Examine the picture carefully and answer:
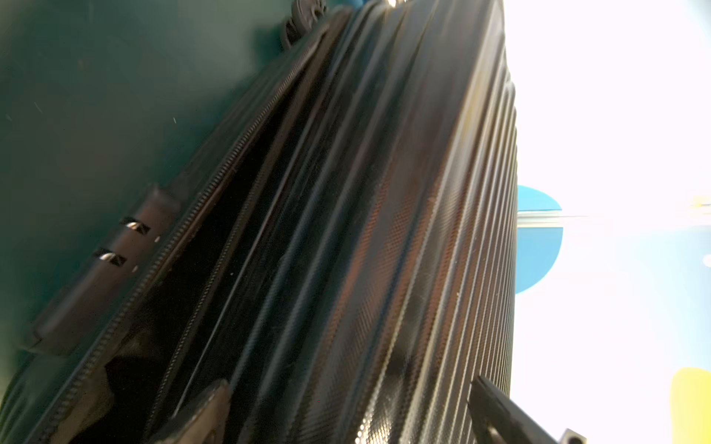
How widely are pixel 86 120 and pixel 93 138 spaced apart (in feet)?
0.035

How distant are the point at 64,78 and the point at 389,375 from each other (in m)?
0.235

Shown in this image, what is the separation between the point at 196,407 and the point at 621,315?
0.838 meters

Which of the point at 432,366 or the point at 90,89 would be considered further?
the point at 90,89

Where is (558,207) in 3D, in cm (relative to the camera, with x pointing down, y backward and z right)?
(-4.5, -67.6, 55.9)

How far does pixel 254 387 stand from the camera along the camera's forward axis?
0.320 ft

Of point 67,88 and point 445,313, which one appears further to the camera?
point 67,88

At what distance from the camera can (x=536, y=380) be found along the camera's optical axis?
2.080 feet

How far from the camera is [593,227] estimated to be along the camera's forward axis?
0.613 metres

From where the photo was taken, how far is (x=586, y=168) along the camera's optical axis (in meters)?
0.598

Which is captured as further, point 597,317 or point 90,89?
point 597,317

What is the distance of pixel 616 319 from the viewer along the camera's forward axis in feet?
1.873

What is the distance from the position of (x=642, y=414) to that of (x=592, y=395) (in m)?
0.078

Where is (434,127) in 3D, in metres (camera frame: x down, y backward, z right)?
(-0.043, -0.118, 0.038)

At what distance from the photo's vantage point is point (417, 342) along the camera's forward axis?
10.6cm

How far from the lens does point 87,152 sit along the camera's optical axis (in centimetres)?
15.5

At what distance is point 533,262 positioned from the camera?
0.668m

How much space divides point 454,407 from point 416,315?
0.064m

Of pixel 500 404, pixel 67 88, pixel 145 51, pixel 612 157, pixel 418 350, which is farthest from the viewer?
pixel 612 157

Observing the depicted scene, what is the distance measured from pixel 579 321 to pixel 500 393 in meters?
0.744

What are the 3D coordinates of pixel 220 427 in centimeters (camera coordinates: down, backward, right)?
(6.6, -8.6, -4.7)

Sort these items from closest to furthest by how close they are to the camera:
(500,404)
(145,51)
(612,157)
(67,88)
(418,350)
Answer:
(500,404) → (418,350) → (67,88) → (145,51) → (612,157)

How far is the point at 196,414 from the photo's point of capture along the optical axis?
0.238 ft
